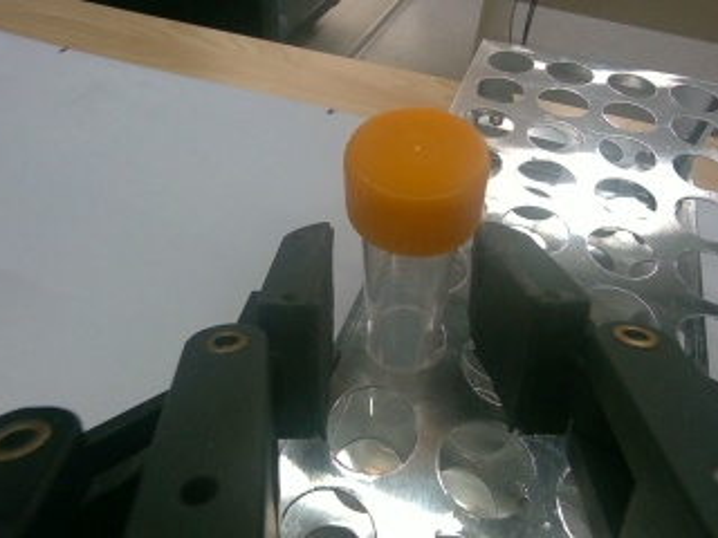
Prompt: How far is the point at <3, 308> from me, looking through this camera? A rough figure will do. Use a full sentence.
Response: Relative to the camera, the point at <3, 308> sits at a depth of 20 cm.

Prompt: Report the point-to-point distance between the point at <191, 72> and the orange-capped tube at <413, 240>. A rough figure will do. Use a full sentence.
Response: The Euclidean distance from the point at <191, 72> to the orange-capped tube at <413, 240> measures 35 cm.

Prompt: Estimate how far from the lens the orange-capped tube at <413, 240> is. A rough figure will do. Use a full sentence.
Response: From the viewpoint of this photo, the orange-capped tube at <413, 240> is 7 cm away.

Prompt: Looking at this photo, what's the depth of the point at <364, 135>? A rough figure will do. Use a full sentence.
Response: From where the picture was taken, the point at <364, 135> is about 6 cm away.

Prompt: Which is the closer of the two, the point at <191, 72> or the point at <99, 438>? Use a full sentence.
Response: Of the point at <191, 72> and the point at <99, 438>, the camera is closer to the point at <99, 438>.

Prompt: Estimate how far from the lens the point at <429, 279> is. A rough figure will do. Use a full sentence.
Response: The point at <429, 279> appears at a camera distance of 7 cm.

